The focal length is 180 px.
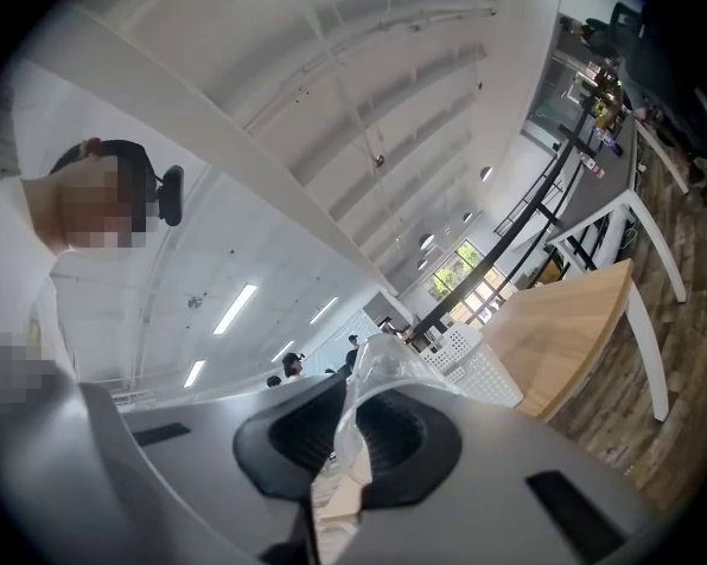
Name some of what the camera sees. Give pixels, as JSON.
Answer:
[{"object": "cup", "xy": [380, 363]}]

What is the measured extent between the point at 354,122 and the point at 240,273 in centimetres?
328.0

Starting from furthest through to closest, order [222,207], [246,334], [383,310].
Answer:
[383,310]
[246,334]
[222,207]

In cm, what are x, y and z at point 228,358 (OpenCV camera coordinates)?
(-388.1, 234.7, 463.0)

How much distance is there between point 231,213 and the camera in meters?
2.179

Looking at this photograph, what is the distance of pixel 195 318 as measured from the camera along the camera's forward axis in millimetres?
2883

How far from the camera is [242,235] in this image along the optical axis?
2.560 meters

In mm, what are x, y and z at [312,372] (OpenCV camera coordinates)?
(-1479, 3270, 5991)

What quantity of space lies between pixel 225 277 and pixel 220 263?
387 mm

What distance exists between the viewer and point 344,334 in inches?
236.43

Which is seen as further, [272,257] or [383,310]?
[383,310]

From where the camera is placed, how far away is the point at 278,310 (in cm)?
495.5

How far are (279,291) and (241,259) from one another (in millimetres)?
1628

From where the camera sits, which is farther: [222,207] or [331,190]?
[331,190]

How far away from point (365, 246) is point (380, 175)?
206.5cm

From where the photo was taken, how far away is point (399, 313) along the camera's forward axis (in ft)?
18.874

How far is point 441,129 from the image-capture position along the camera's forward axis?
3.535 metres

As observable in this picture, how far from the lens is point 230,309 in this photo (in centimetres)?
232.5
